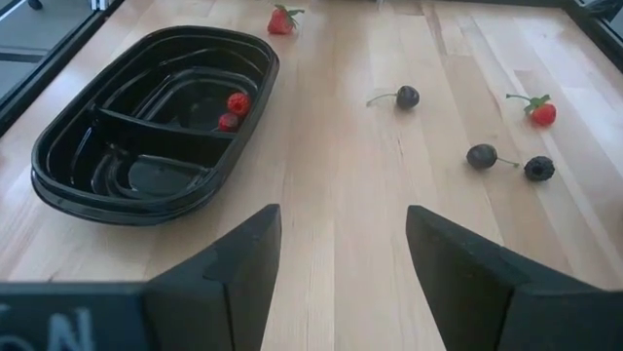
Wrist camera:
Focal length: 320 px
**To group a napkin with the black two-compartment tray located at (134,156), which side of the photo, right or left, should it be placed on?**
left

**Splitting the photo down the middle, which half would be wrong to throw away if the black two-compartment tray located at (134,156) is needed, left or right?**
left

